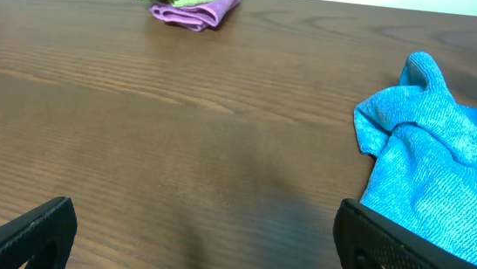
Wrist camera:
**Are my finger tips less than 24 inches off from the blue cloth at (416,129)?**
yes

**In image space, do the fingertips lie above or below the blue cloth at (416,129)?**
below

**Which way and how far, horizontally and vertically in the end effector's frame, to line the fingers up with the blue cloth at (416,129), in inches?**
right by 7.8 inches, then down by 2.2 inches

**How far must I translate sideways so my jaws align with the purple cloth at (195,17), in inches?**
left by 0.4 inches

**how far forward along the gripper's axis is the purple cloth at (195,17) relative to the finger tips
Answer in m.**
0.389 metres

